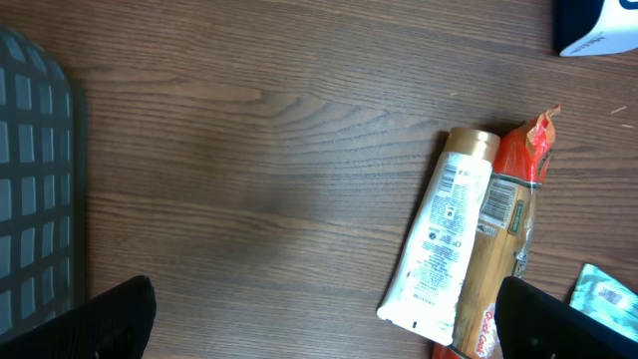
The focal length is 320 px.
<question>Checking: how far is the point at <415, 236> from my camera right now?</question>
<answer>Approx. 33.1 centimetres</answer>
<question>Checking: how far is the point at <385, 122> from my camera right now?</question>
<answer>Approx. 33.7 centimetres</answer>
<question>Checking: how far is the point at <159, 245> from my camera right now?</question>
<answer>Approx. 32.8 centimetres</answer>
